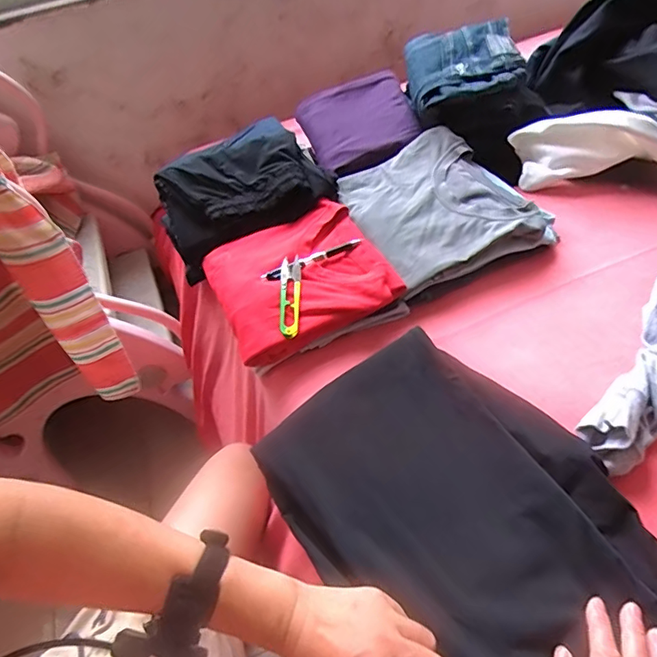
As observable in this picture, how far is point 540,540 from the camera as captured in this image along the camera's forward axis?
0.44 meters

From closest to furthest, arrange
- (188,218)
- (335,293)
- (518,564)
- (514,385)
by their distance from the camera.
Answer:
(518,564)
(514,385)
(335,293)
(188,218)

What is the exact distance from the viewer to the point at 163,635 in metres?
0.36

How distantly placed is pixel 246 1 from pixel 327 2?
0.617 feet

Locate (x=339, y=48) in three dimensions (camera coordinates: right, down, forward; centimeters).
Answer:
(2.7, -66.1, 116.7)

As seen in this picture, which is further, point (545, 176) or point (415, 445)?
point (545, 176)

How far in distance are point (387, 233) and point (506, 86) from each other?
0.34 meters

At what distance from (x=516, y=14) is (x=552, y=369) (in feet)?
3.73

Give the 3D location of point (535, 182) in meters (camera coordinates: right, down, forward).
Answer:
(0.329, -0.232, 0.786)

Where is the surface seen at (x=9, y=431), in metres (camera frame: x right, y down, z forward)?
(-0.594, 0.191, 0.920)

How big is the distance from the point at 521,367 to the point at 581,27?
0.68m

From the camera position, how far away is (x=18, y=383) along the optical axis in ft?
2.75

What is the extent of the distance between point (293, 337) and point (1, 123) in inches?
34.79

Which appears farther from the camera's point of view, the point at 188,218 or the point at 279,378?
the point at 188,218

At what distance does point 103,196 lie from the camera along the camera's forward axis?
1.10 m

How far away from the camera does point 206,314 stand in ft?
2.85

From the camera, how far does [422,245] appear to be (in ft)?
2.22

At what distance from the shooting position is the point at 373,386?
55.6cm

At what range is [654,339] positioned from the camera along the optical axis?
56.2 centimetres

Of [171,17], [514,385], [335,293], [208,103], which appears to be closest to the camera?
[514,385]

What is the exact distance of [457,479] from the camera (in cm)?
47.3

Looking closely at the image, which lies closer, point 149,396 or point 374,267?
point 374,267

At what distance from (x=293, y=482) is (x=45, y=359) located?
570 mm
